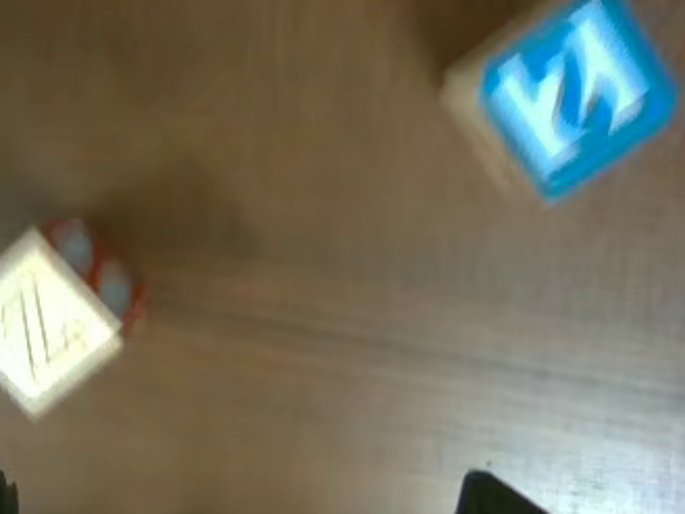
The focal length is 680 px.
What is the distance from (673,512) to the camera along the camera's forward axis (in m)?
0.201

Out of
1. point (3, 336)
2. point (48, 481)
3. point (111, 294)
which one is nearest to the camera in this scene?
point (3, 336)

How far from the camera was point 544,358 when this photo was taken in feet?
0.618

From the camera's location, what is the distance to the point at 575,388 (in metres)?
0.191

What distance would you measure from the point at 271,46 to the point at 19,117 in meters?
0.067

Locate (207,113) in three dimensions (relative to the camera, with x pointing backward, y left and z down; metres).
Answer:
(-0.166, 0.034, -0.036)

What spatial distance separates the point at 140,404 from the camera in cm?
18.2

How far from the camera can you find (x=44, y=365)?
0.146m

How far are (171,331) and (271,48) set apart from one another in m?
0.078

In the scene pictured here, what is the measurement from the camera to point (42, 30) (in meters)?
0.158

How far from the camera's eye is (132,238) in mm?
172

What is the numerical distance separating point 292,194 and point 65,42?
0.224ft

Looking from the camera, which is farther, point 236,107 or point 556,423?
point 556,423

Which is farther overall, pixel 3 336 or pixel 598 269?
pixel 598 269

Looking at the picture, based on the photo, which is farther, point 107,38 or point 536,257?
point 536,257

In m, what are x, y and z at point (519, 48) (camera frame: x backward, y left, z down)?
(-0.139, -0.034, -0.041)

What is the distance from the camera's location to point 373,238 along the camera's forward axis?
17.7cm

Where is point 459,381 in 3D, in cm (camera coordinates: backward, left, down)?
(-18.8, -3.0, 3.3)

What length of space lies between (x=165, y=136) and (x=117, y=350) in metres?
0.060

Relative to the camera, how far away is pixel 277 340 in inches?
7.14

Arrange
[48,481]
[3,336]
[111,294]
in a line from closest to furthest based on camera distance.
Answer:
1. [3,336]
2. [111,294]
3. [48,481]

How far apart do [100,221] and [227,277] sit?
0.120 ft
